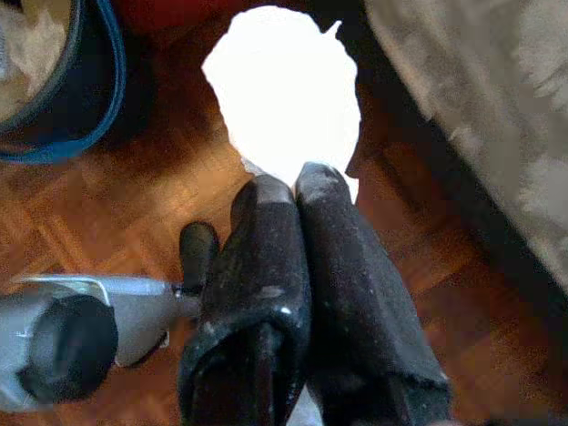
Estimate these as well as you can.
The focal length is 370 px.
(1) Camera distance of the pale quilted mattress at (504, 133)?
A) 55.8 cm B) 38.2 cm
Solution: B
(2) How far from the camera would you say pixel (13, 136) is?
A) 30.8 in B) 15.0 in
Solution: B
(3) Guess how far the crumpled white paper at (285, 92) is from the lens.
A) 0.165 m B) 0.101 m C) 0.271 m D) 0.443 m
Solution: B
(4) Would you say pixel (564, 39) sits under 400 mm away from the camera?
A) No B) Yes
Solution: B
